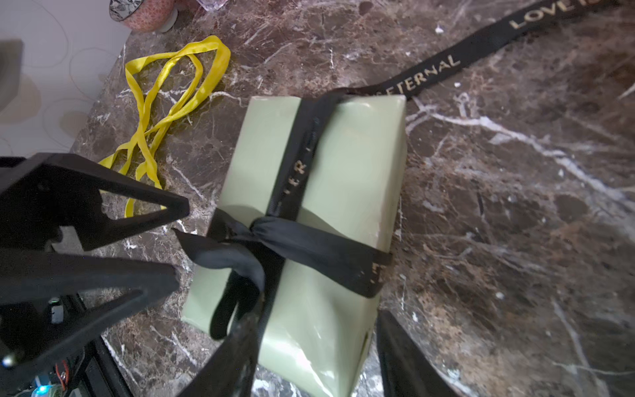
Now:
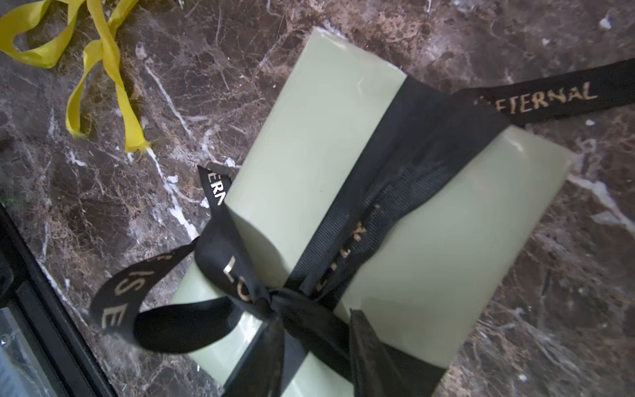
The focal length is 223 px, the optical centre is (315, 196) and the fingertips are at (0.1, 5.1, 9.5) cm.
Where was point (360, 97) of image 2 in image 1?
[279, 118]
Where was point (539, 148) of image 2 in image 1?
[378, 101]
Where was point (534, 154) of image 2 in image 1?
[376, 105]
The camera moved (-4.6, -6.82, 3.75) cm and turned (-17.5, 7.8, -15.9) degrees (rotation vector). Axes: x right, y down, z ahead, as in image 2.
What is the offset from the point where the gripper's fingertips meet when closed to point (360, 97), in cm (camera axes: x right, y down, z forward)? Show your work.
In image 1: (279, 118)
Lens distortion: small
Without the rotation = (279, 118) rotated by (17.5, -7.8, 15.9) degrees = (276, 12)
Disparity in y = 12 - 97 = -85 px
Pixels from centre = 12 - 196 = -184 px
Depth = (focal length * move down - pixels from centre * move ahead) / disparity = (223 * (-6.82) - (-184) * 3.75) / (-85) = (-1520.86 - (-690)) / (-85) = -830.86 / (-85) = 9.8 cm
Right of the camera: about 2.0 cm
Down from the camera: about -4.1 cm
Offset = (right, down, depth) - fingertips = (2.0, -4.1, 9.8) - (0.1, 5.1, 9.5) = (1.9, -9.2, 0.3) cm
Would the fingertips close on that exact spot? no
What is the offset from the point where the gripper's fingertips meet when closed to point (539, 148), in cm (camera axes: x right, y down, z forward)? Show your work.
In image 1: (378, 101)
Lens distortion: small
Without the rotation = (378, 101) rotated by (17.5, -7.8, 15.9) degrees = (392, 34)
Disparity in x = 392 - 539 = -147 px
Pixels from centre = 392 - 315 = 77 px
Depth = (focal length * move right - pixels from centre * move ahead) / disparity = (223 * (-4.6) - 77 * 3.75) / (-147) = (-1025.8 - 288.75) / (-147) = -1314.55 / (-147) = 8.9 cm
Right of the camera: about 9.0 cm
Down from the camera: about -1.8 cm
Offset = (right, down, depth) - fingertips = (9.0, -1.8, 8.9) - (0.1, 5.1, 9.5) = (8.9, -6.9, -0.6) cm
Would the fingertips close on that exact spot? no
